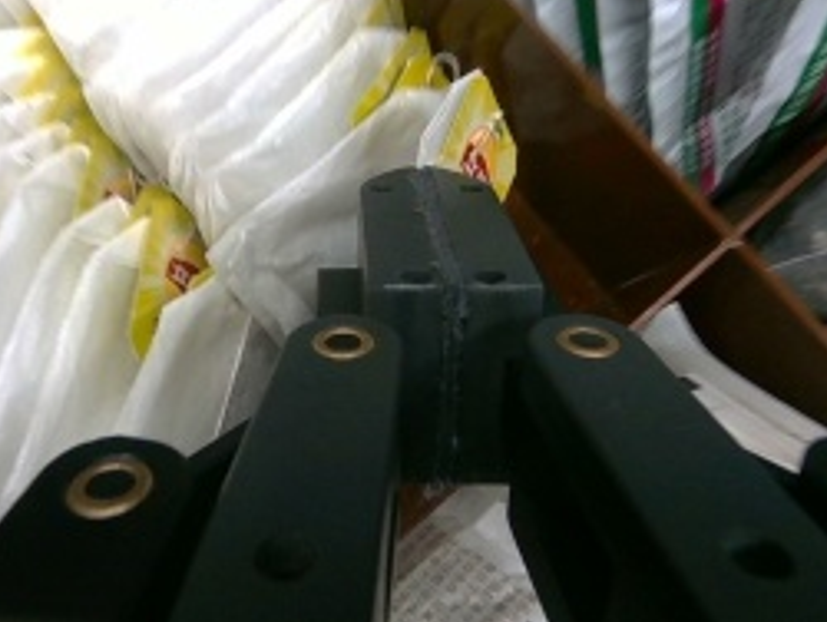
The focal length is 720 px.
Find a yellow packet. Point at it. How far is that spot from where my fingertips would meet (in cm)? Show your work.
Where the fingertips would meet: at (435, 289), depth ≈ 11.2 cm
Yellow packet: at (173, 263), depth ≈ 13.0 cm
Ahead = object depth − fingertip depth = 13.0 − 11.2 = 1.8 cm
Right of the fingertips ≈ -4.6 cm
Down from the fingertips ≈ -0.4 cm
Straight-line distance = √(ahead² + right² + down²) = √(1.8² + (-4.6)² + (-0.4)²) = 5.0 cm
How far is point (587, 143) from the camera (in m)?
0.126
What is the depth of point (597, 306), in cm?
14.7
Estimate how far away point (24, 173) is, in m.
0.124
